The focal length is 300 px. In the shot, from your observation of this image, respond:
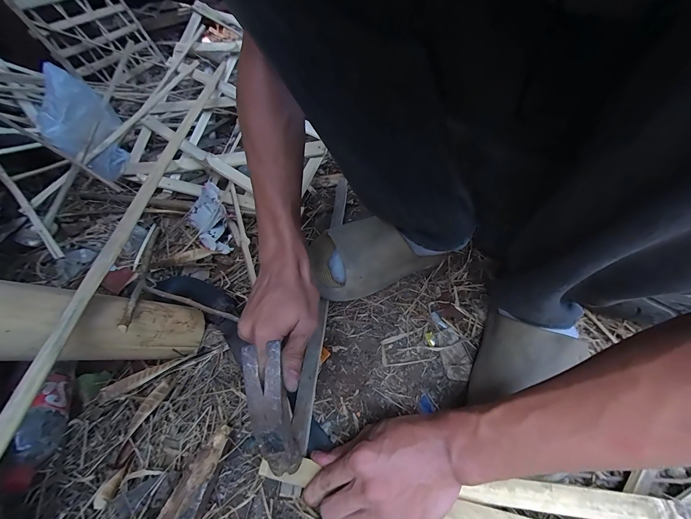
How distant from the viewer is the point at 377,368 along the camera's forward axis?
365 mm

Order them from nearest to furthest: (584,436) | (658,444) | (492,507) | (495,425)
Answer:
(658,444) → (584,436) → (495,425) → (492,507)

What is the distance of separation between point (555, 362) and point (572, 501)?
0.375 feet

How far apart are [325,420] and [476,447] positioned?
6.30 inches

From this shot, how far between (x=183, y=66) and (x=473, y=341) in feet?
2.867

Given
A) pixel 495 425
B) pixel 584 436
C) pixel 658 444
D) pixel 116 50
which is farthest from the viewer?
pixel 116 50

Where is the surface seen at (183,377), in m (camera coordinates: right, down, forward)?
(-0.212, 0.154, 0.393)

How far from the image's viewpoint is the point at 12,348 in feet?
0.959

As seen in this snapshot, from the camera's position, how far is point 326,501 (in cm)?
26.0

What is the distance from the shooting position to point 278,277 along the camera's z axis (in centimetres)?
31.6

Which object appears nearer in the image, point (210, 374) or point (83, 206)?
point (210, 374)

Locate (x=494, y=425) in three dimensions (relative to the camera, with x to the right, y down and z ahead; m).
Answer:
(0.115, 0.128, 0.232)

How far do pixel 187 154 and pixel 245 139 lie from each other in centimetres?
43.8

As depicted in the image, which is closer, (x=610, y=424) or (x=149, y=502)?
(x=610, y=424)

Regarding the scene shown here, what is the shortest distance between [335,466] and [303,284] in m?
0.169

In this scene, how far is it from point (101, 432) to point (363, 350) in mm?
314

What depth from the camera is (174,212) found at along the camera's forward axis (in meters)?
0.666

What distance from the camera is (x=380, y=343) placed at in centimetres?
38.7

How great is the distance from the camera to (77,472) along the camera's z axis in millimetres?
307

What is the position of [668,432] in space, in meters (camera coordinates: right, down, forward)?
(0.176, 0.094, 0.164)

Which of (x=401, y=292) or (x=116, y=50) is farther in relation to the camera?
(x=116, y=50)

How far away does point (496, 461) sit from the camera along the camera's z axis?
0.228 metres

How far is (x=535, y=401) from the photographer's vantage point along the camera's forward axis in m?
0.219
